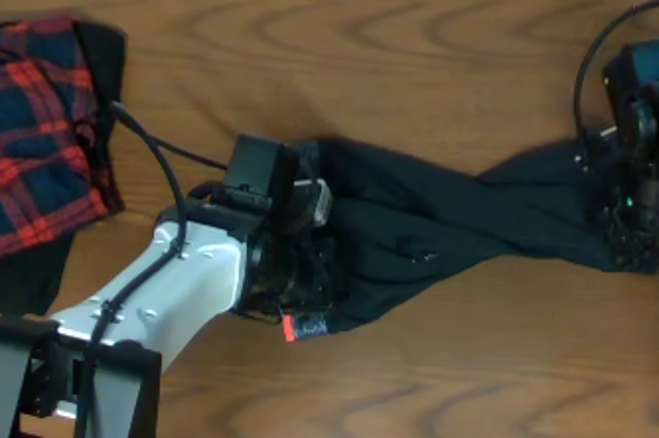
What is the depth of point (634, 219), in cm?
79.7
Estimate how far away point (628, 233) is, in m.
0.81
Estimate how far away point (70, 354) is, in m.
0.49
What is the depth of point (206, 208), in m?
0.67
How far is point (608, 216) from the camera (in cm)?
82.0
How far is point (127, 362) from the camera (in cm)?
46.7
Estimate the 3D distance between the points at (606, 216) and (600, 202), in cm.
1.5
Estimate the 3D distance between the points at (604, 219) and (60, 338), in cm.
51.0
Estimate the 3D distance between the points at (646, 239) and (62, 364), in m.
0.52
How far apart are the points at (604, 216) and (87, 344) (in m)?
0.50
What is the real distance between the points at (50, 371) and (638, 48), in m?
0.52
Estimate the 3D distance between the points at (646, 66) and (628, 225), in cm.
15.2
